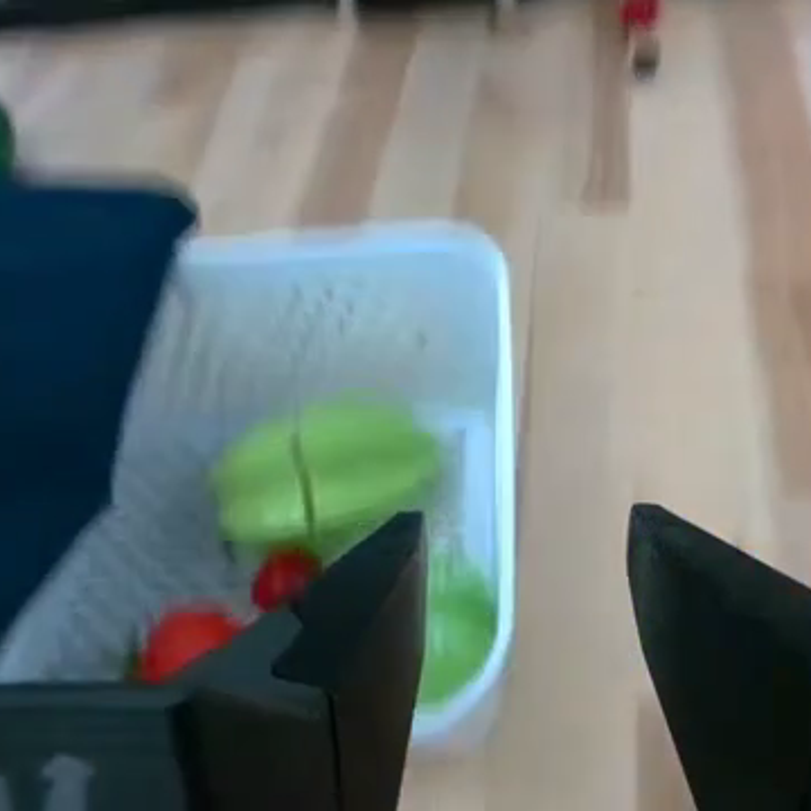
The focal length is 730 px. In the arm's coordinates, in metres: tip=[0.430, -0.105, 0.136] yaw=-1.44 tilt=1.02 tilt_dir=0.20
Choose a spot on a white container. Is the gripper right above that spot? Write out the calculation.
White container: at (406, 284)
Where the gripper would land: (537, 765)
Offset right in the image ≈ -0.034 m
Offset up in the image ≈ 0.133 m
Image right, in the arm's axes = (cos(yaw), sin(yaw)) = (cos(-1.44), sin(-1.44)) = (0.130, -0.991)
Image up, in the arm's axes = (-sin(yaw), cos(yaw)) = (0.991, 0.130)
Move = offset right * image right + offset up * image up = -0.034 * (0.130, -0.991) + 0.133 * (0.991, 0.130) = (0.127, 0.051) m
Target = tip + move = (0.430, -0.105) + (0.127, 0.051) = (0.557, -0.054) m
Distance to move = sqrt(0.127^2 + 0.051^2) = 0.137 m
Lined up (within 0.02 m)? 0.137 >= 0.02, so no
